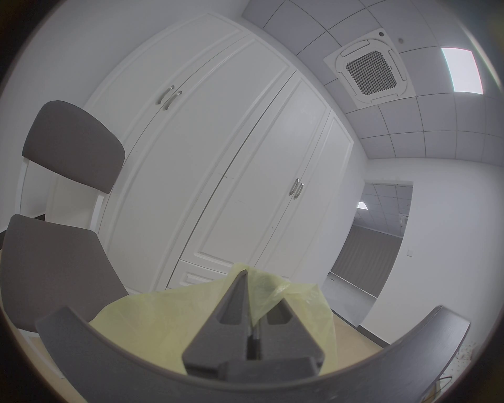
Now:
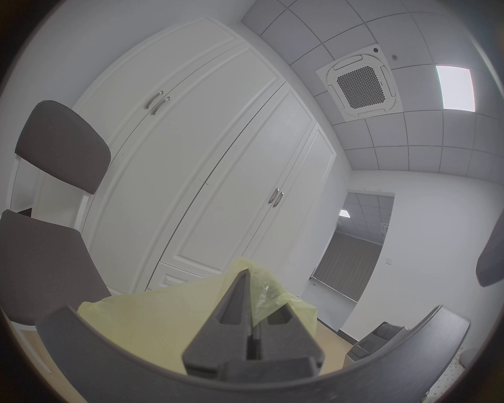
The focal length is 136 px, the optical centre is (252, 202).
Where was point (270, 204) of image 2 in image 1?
[291, 195]
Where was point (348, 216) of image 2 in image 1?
[366, 208]
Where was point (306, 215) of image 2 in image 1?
[327, 206]
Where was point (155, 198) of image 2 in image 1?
[173, 194]
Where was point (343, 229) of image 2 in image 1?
[361, 222]
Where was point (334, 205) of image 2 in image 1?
[352, 197]
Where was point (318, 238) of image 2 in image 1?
[337, 231]
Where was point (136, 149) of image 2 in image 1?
[150, 146]
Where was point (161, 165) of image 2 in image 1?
[177, 160]
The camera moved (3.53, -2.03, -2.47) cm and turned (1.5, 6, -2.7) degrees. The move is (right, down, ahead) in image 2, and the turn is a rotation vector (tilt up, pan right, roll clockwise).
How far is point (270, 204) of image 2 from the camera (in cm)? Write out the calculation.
Same point in image 1: (291, 195)
Lens distortion: small
With the camera's turn undone = (291, 195) rotated by (-1.5, -6, 2.7) degrees = (276, 200)
Shift in x = 276 − 270 = 6 px, too small to triangulate
Depth by eye ≈ 81.6 cm
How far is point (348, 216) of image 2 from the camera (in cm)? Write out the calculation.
Same point in image 1: (366, 208)
Lens distortion: too large to triangulate
Depth by eye ≈ 447.2 cm
